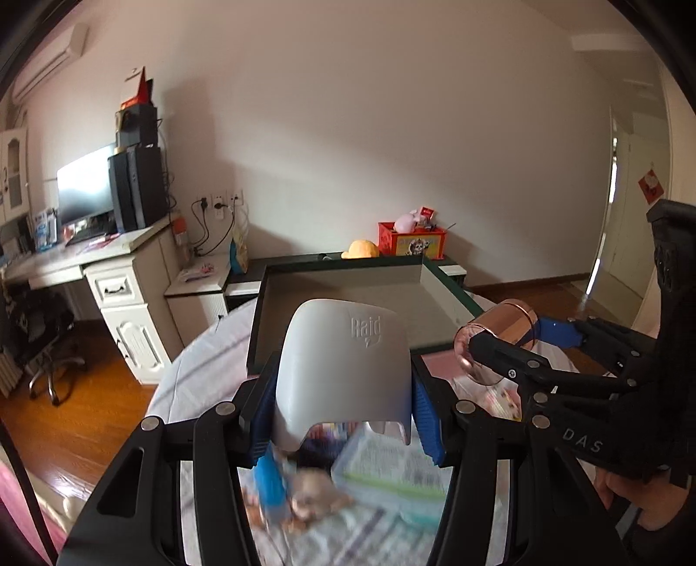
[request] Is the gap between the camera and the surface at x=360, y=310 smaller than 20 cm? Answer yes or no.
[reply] Yes
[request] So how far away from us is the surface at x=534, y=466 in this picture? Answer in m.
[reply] About 0.045 m from the camera.
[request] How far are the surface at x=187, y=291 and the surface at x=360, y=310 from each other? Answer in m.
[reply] approx 1.165 m
